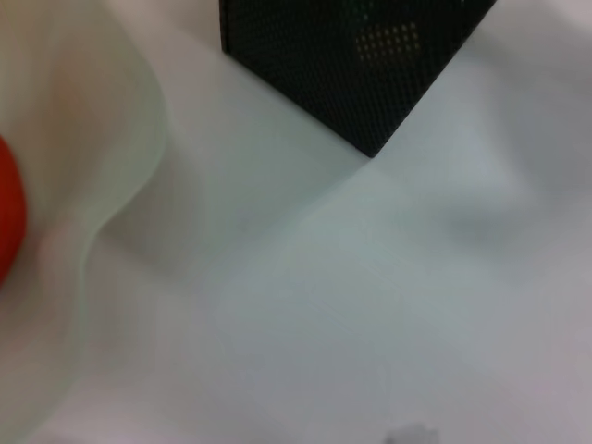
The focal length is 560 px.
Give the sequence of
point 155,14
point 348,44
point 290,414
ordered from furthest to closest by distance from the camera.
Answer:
point 155,14 > point 290,414 > point 348,44

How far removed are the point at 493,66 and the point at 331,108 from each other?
74mm

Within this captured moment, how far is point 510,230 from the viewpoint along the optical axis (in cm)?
21.0

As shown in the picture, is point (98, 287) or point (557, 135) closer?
point (98, 287)

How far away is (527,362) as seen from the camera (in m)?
0.201

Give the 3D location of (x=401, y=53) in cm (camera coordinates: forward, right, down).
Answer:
(14.8, 2.9, -4.5)

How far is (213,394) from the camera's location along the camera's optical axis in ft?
0.620

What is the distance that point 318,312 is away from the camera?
198 millimetres

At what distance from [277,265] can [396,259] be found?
0.043 meters

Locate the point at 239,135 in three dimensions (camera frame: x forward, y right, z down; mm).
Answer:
(208, -19, -33)

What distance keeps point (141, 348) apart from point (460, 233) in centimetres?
12.0

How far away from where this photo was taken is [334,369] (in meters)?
0.194

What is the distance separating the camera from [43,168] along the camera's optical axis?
19.1 cm

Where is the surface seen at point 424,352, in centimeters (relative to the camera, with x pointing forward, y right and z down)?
(19.8, 4.7, 4.5)

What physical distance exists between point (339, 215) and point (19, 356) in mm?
112

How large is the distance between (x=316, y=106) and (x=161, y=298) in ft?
0.284

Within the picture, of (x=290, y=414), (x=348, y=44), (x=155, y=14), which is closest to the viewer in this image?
(x=348, y=44)

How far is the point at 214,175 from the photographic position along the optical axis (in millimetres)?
204

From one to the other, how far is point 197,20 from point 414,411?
163 millimetres

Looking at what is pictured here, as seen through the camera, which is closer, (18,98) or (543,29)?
(18,98)

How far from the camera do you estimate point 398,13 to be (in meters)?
0.137

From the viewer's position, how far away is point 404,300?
0.661ft

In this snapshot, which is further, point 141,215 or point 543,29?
point 543,29
